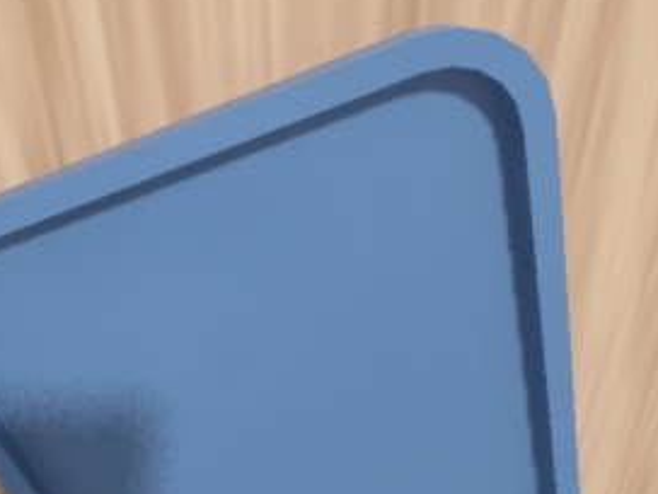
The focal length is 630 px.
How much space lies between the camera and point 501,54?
0.511ft

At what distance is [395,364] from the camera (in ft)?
0.623

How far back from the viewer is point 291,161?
161 millimetres

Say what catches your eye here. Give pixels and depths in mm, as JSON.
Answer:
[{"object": "tray", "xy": [274, 347], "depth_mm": 179}]

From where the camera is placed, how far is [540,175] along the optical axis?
168mm

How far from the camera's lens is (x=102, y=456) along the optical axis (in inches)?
7.09

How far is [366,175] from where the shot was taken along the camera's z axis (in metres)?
0.167

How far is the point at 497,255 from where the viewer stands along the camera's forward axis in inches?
7.22

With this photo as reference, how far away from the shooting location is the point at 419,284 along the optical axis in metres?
0.182
